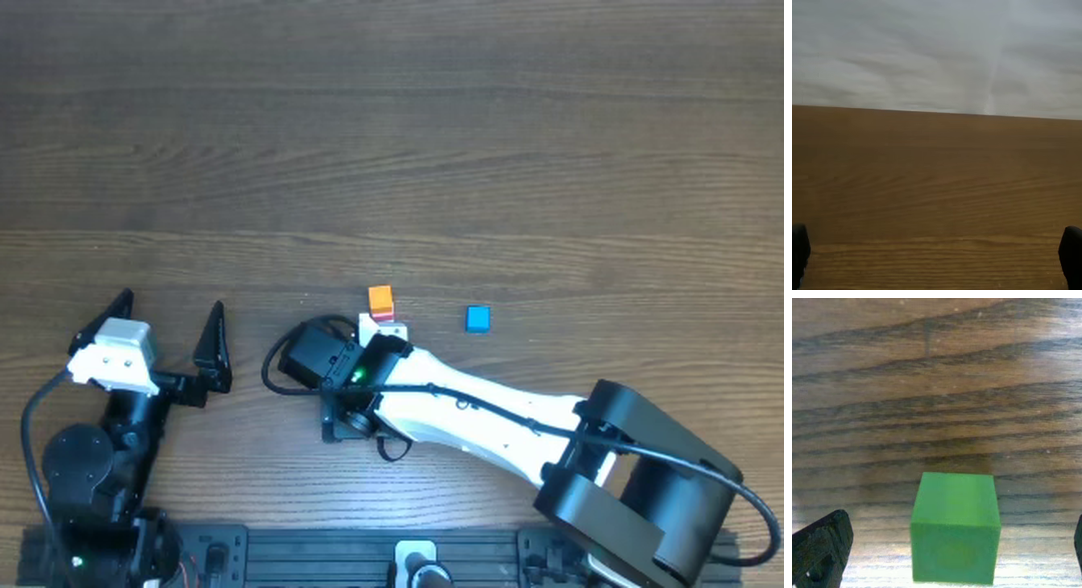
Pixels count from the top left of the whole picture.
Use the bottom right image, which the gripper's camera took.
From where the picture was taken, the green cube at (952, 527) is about 7cm away.
